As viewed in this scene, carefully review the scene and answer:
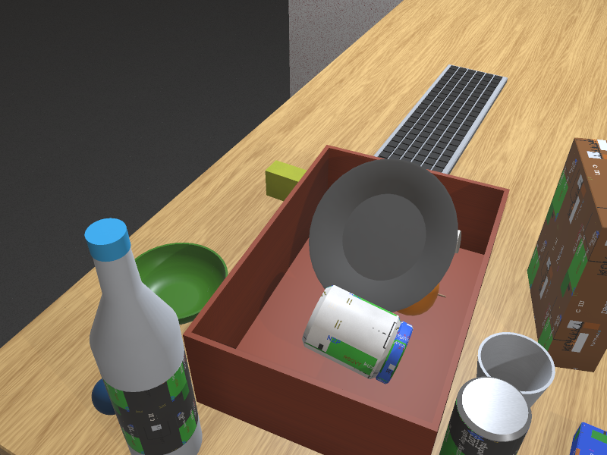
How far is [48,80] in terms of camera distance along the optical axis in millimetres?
3188

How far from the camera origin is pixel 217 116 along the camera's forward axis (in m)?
2.904

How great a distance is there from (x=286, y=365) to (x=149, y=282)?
227 millimetres

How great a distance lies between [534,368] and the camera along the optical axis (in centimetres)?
64.7

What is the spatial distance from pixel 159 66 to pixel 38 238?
145.6 cm

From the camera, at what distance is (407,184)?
73.5cm

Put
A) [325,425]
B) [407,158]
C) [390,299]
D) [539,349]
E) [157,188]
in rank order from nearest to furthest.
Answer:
1. [325,425]
2. [539,349]
3. [390,299]
4. [407,158]
5. [157,188]

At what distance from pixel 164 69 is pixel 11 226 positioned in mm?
1381

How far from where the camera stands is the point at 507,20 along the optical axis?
151.1 cm

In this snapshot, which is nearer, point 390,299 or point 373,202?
point 390,299

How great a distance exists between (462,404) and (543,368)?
153mm

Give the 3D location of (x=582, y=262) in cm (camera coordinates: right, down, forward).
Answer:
(28.8, 3.6, 60.9)

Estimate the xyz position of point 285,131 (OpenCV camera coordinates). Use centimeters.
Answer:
(-3.3, -18.0, 110.5)

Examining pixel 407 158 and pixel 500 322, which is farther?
pixel 407 158

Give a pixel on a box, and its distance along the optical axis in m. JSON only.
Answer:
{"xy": [573, 262], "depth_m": 0.635}

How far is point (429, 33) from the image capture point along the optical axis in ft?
4.741

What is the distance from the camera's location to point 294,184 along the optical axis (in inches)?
35.95

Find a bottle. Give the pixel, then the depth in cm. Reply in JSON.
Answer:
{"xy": [140, 352], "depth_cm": 48.3}

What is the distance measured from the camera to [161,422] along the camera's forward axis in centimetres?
54.6
